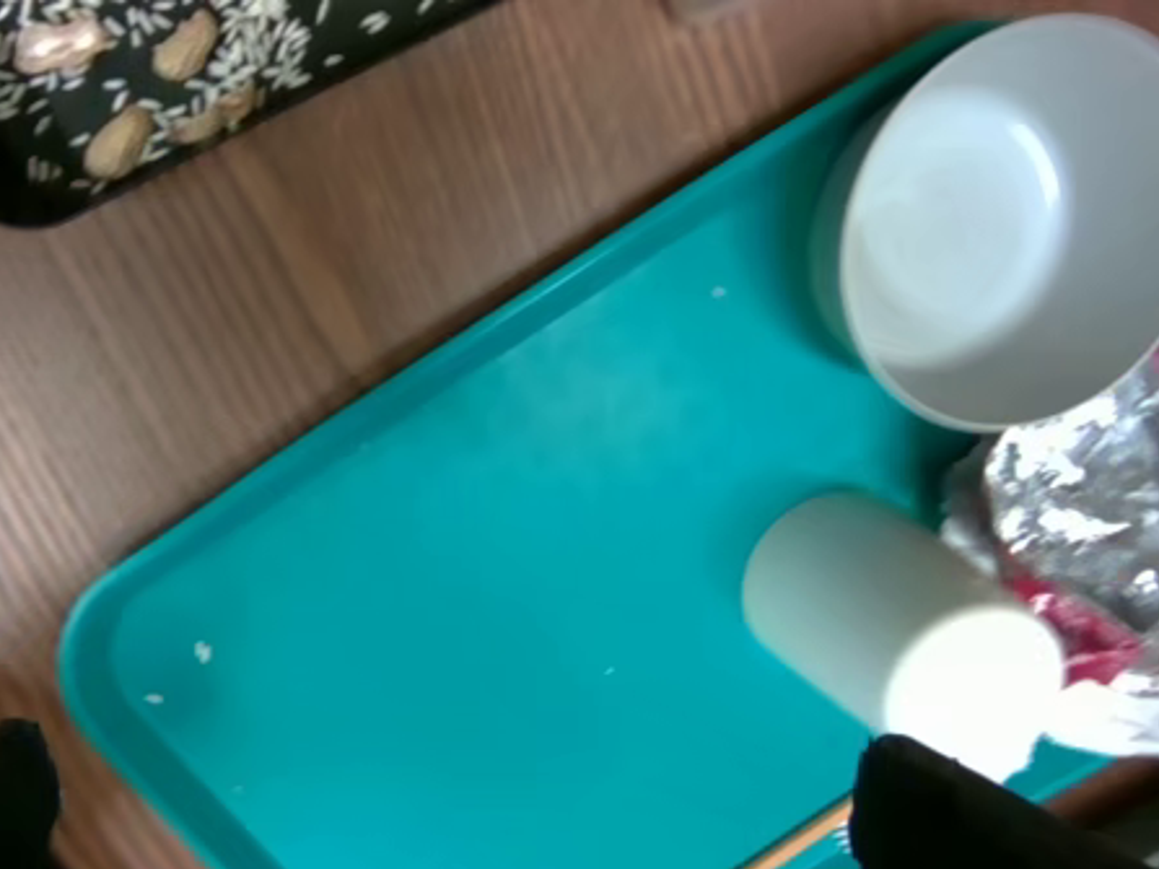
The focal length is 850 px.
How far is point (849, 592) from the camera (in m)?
0.275
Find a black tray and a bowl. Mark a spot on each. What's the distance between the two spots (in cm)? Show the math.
Black tray: pixel (1, 125), depth ≈ 25.8 cm
Bowl: pixel (1028, 221), depth ≈ 29.4 cm
Gap across the image ≈ 34.3 cm
Depth gap = 29.4 - 25.8 = 3.6 cm
Straight-line distance = sqrt(gap across the image^2 + depth gap^2) = sqrt(34.3^2 + 3.6^2) = 34.5 cm
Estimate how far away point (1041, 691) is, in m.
0.251
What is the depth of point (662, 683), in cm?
33.8
